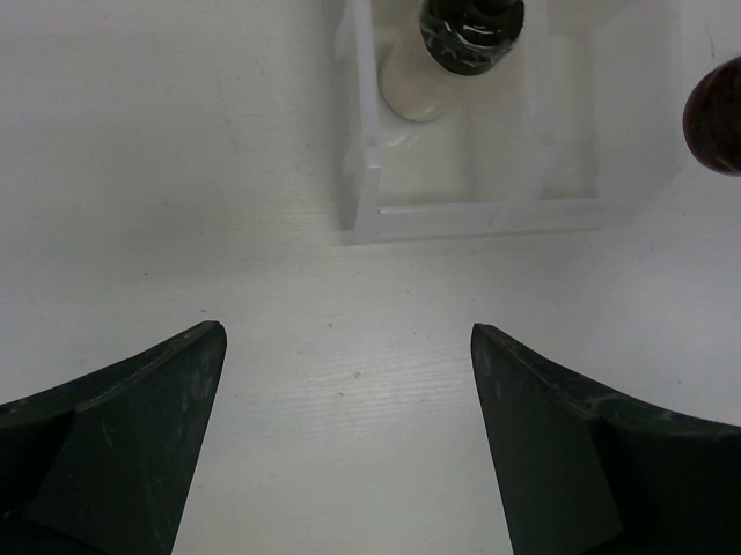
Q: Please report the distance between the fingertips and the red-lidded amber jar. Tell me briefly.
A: Distance is 24 centimetres.
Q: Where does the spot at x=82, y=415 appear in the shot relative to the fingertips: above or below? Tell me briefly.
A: In the shot, the spot at x=82, y=415 is below the fingertips.
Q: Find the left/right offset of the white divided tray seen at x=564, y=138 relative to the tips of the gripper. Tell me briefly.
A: Close to 18 centimetres to the right.
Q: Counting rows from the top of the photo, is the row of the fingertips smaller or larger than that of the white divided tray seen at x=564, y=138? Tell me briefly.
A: The row number is larger for the fingertips.
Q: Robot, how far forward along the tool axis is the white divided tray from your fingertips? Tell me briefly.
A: Close to 26 centimetres.
